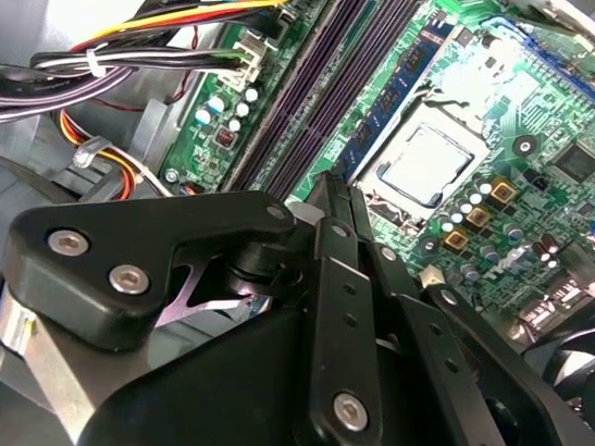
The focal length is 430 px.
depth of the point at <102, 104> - 9.4 in
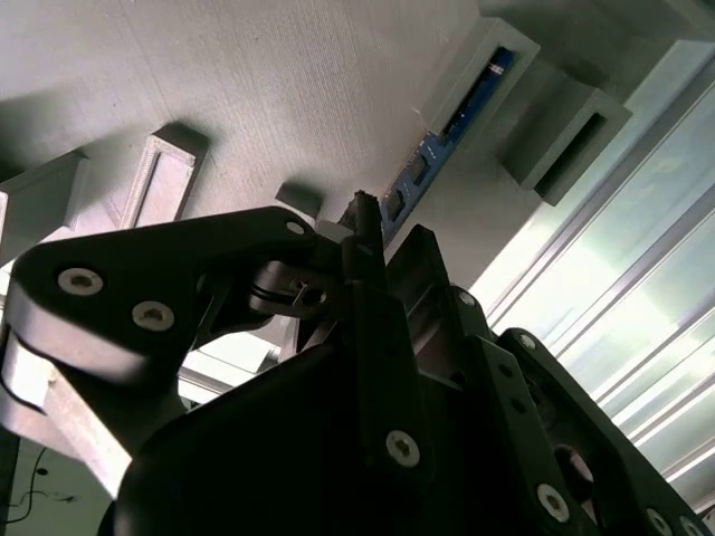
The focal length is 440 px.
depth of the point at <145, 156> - 6.0 in
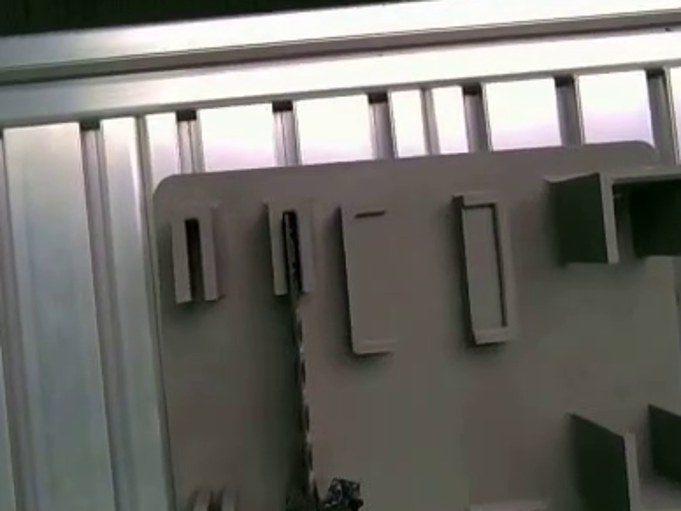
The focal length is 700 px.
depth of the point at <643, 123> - 11.9 in
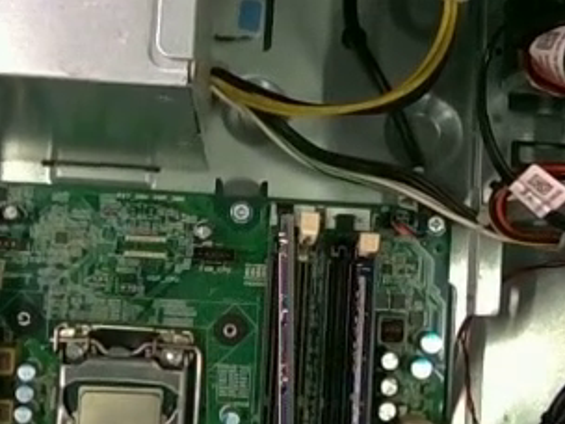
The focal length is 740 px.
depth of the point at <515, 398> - 11.5 in
